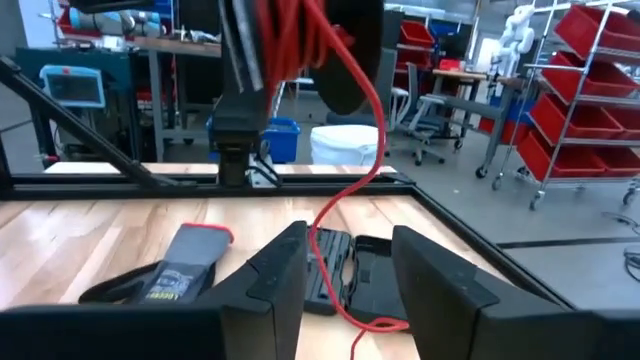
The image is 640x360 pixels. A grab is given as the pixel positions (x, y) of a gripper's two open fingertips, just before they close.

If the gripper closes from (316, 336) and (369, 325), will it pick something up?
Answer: No

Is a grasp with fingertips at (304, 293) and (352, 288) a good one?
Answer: Yes

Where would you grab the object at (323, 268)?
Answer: [[304, 289], [352, 285]]

